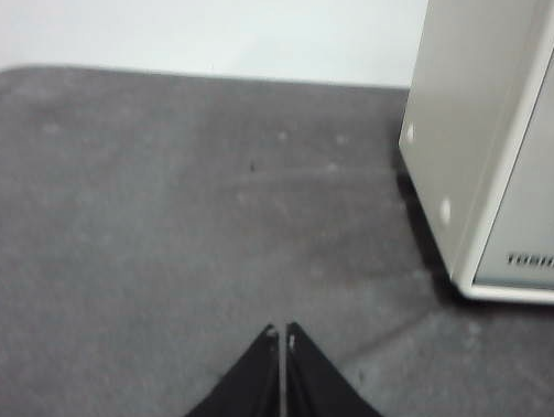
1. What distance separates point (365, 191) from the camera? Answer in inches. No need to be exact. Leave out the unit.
17
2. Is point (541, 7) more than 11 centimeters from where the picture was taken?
yes
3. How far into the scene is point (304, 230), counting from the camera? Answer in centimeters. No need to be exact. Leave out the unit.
38
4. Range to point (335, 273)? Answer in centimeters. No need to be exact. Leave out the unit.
34
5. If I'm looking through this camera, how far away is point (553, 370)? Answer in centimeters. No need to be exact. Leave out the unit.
28
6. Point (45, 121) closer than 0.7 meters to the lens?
yes
